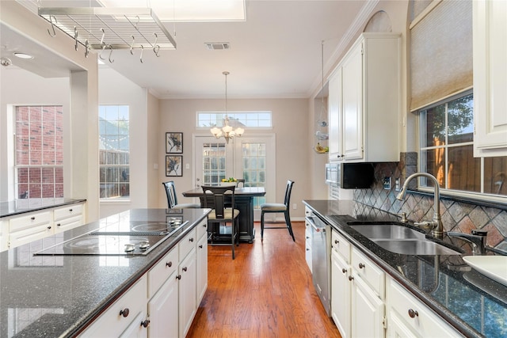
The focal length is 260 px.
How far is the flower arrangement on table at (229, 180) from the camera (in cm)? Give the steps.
Edges: (221, 180), (237, 179)
Physical span ≈ 29.9 cm
Span in the image = sqrt((237 - 221)^2 + (180 - 179)^2) = 16 px
Distance = focal length * physical span / span in the image = 260 * 29.9 / 16 = 485.9 cm
